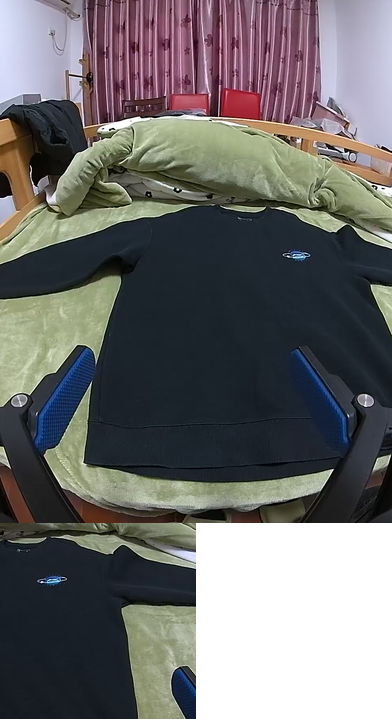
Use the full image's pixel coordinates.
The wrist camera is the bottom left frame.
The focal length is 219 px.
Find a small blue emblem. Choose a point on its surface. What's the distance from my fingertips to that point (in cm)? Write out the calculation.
Where the fingertips would meet: pixel (80, 665), depth ≈ 12.9 cm
Small blue emblem: pixel (52, 580), depth ≈ 54.0 cm
Forward = object depth − fingertip depth = 54.0 − 12.9 = 41.1 cm
Right of the fingertips ≈ -6.7 cm
Down from the fingertips ≈ -9.8 cm
Distance = √(forward² + right² + down²) = √(41.1² + (-6.7)² + (-9.8)²) = 42.8 cm
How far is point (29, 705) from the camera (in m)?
0.30
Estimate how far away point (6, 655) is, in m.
0.36
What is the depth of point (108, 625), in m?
0.42
